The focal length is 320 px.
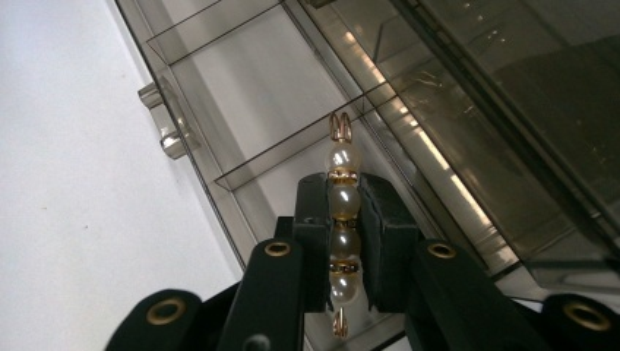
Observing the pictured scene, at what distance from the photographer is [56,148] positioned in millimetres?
148

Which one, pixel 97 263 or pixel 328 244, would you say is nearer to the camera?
pixel 328 244

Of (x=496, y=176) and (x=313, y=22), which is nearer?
(x=496, y=176)

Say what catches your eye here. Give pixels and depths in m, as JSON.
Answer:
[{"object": "drawer", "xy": [242, 116], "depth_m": 0.142}, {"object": "gold-fitted pearl clip", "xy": [344, 201], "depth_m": 0.088}]

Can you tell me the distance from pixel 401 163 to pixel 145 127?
0.116 metres

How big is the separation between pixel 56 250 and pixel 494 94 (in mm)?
168

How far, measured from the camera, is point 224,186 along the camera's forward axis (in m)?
0.134

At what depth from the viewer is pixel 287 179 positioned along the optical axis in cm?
13.3

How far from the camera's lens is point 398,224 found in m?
0.068

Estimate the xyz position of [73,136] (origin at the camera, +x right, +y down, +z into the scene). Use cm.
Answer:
(-11.1, -1.8, 14.8)

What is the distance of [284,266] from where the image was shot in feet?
0.200

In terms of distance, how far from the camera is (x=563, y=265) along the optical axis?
0.215ft

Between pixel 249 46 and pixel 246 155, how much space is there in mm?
55

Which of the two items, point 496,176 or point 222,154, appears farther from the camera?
point 222,154

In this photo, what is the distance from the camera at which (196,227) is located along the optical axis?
0.131 meters

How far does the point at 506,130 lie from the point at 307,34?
111 millimetres

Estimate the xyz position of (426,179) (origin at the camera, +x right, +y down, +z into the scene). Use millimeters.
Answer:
(46, 2, 125)

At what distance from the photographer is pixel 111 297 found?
0.415 ft
